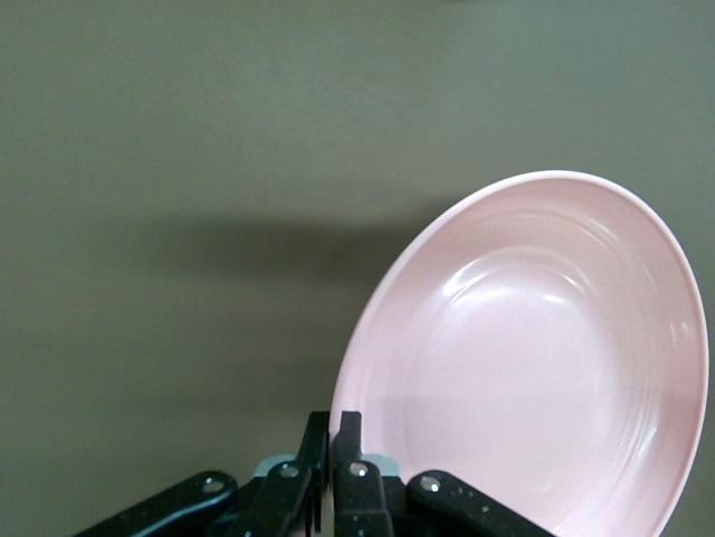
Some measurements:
**Question:** From the camera, how far is the spot at (473, 445)?
**Answer:** 17.6 centimeters.

**Question:** Is it the spot at (267, 263) or the spot at (625, 327) that's closer to the camera?
**Answer:** The spot at (625, 327).

**Question:** Roughly how far is the spot at (388, 22) from the spot at (522, 323) in the actual scene?
**Answer:** 15.9 centimeters.

